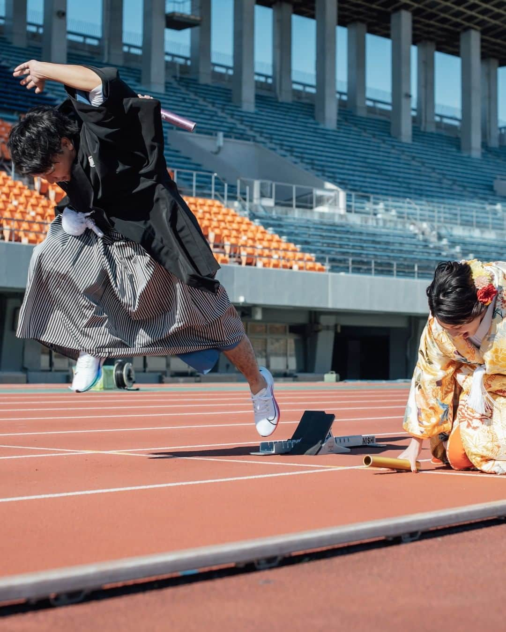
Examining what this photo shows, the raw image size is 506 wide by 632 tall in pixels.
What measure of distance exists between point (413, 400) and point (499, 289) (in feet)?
2.37

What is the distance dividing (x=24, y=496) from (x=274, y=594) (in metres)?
1.75

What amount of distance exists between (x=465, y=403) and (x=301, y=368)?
19.9m

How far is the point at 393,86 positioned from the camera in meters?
36.8

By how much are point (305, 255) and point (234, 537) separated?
67.3 feet

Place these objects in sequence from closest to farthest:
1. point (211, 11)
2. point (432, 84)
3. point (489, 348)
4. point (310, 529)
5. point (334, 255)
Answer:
point (310, 529)
point (489, 348)
point (334, 255)
point (211, 11)
point (432, 84)

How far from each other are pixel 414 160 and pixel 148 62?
11.0m

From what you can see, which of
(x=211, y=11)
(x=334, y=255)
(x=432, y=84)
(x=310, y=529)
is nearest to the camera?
(x=310, y=529)

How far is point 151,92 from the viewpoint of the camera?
30000 mm

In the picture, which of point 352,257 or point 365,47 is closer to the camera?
point 352,257

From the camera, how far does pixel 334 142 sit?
3319cm

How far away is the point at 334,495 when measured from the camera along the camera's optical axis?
370 cm

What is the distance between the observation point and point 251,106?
33.0 m

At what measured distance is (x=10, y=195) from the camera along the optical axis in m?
19.2

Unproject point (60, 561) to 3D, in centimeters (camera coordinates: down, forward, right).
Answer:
(68, 254, -53)

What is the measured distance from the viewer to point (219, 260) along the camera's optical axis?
20.7 metres

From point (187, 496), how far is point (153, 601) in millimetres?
1507

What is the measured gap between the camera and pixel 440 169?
34844mm

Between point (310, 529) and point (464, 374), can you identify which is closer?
point (310, 529)

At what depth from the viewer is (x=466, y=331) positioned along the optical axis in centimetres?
412

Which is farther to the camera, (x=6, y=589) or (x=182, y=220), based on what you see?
(x=182, y=220)

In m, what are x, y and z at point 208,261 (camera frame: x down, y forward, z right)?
(-0.28, 4.69, -0.23)

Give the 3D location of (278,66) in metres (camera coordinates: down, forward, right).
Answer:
(-10.04, 36.84, 1.03)
